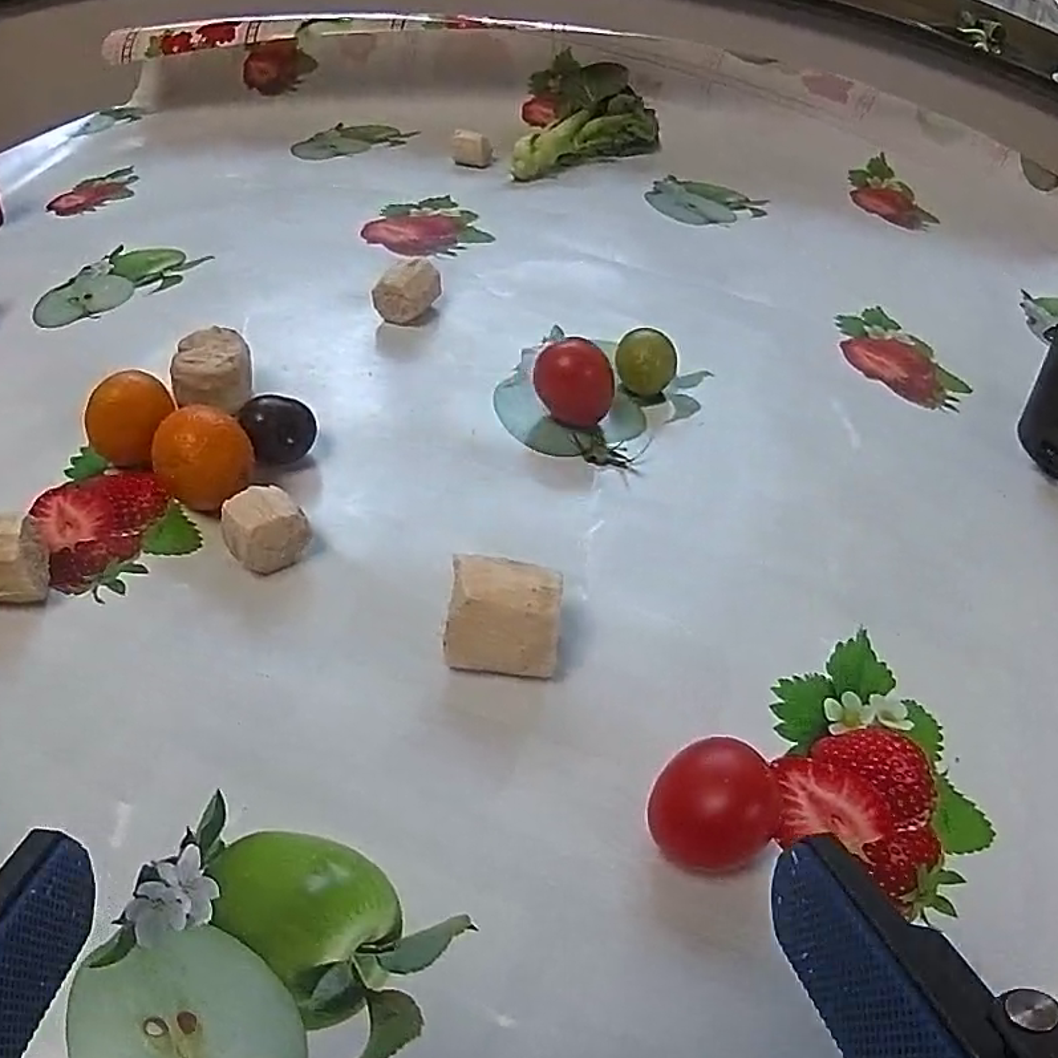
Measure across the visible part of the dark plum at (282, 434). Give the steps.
Real size ≈ 2.9 cm
Edges: (266, 393), (296, 467)
Size in the image = √((296 - 266)² + (467 - 393)²) = 80 px
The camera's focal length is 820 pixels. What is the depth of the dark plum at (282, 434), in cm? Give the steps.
Depth = focal length · real size / size in the image = 820 · 2.9 / 80 = 29.7 cm
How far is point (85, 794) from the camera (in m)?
0.204
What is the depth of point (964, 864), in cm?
18.3
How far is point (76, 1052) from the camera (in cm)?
15.9
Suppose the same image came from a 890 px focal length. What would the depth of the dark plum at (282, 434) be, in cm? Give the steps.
Depth = focal length · real size / size in the image = 890 · 2.9 / 80 = 32.3 cm
